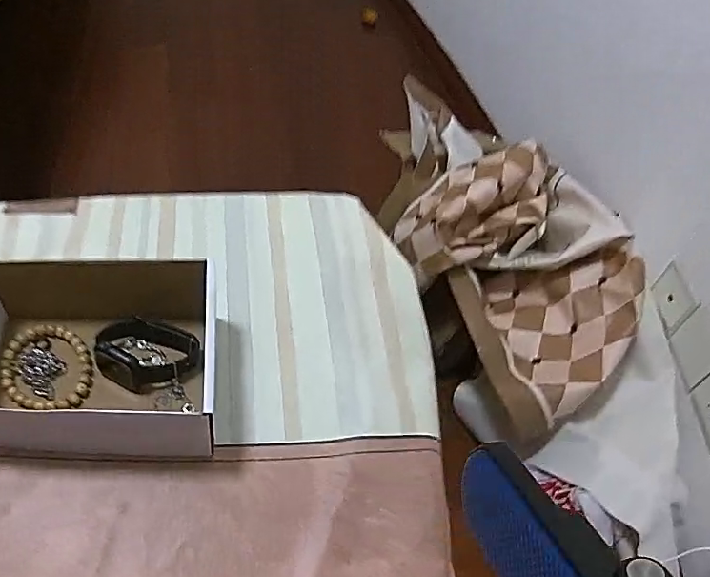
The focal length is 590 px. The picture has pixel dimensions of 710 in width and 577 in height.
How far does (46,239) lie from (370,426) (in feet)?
1.065

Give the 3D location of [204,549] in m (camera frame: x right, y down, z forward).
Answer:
(-0.091, 0.170, 0.346)

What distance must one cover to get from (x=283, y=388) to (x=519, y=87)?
1009 mm

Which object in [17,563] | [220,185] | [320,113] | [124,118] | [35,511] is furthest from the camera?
[320,113]

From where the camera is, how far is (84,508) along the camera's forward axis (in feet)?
1.126

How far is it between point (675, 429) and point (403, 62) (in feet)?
4.106

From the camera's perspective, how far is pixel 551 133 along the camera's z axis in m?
1.109

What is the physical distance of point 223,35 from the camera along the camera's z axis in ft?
5.184

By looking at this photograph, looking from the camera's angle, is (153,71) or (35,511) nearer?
(35,511)

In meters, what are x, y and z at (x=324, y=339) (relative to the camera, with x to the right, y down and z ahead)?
(-0.023, 0.039, 0.460)

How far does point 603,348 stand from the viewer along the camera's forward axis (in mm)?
766

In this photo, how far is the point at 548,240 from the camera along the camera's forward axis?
0.873m

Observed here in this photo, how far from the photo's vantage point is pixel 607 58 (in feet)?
2.923

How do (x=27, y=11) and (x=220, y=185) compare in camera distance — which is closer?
(x=220, y=185)

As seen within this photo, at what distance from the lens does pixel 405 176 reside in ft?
3.239

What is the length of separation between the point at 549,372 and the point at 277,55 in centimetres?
118.0

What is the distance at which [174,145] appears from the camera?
1249 mm

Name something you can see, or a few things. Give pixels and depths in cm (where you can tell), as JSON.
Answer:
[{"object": "small open cardboard box", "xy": [82, 428], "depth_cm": 33.1}, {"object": "black watch", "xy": [144, 352], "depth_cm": 42.2}, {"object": "wooden bead bracelet", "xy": [20, 385]}]
